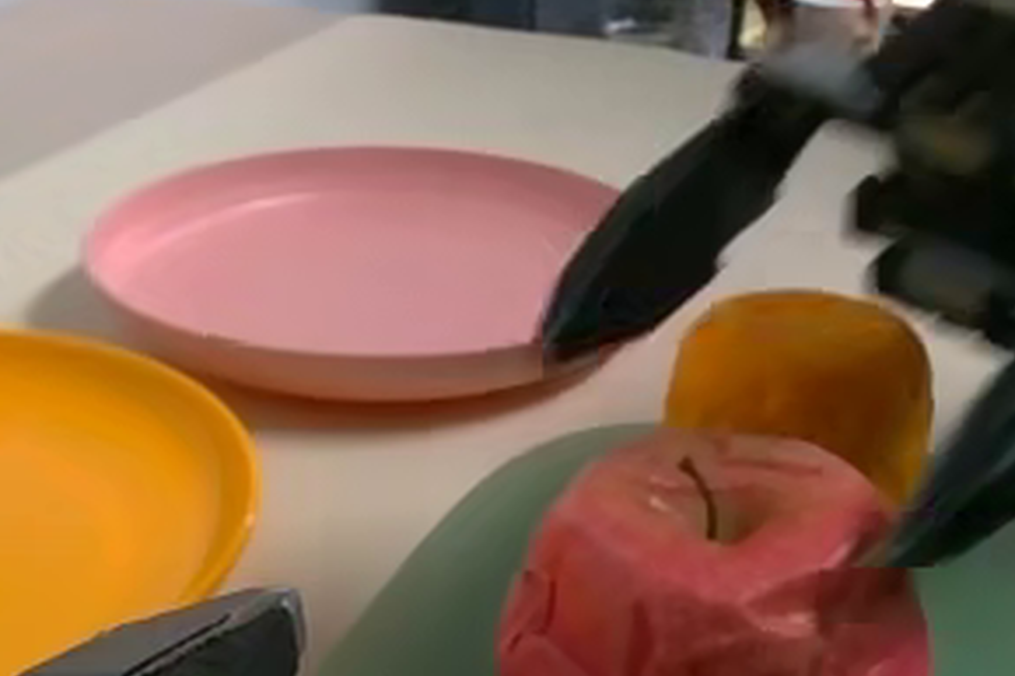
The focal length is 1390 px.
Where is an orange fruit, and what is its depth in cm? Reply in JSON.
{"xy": [799, 383], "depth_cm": 31.6}
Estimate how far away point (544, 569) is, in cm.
23.3
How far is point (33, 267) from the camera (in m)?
0.478
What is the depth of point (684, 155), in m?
0.266
